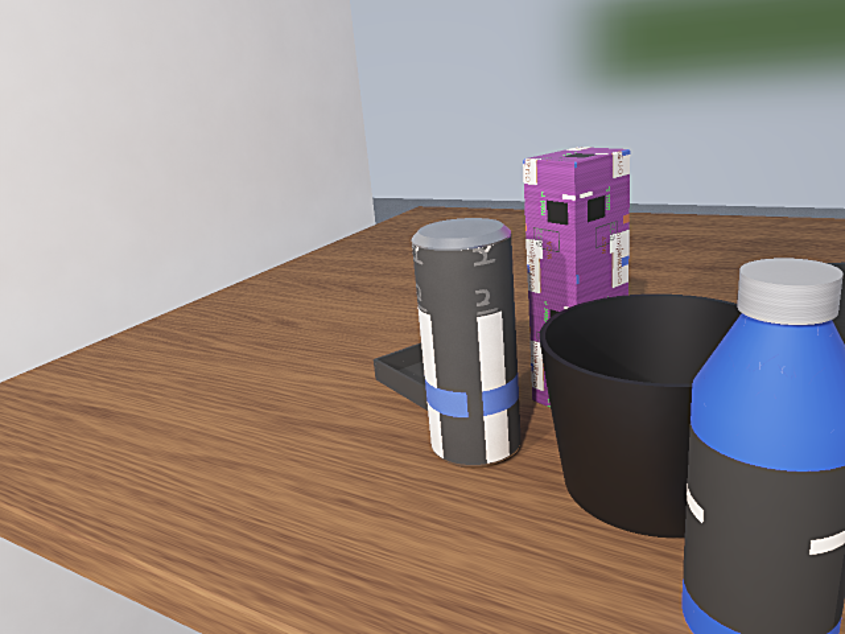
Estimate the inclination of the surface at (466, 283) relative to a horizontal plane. 90 degrees
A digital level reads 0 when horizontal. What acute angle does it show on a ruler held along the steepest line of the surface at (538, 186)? 90 degrees
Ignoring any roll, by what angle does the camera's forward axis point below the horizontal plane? 20 degrees
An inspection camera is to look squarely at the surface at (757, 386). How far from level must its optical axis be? 28 degrees
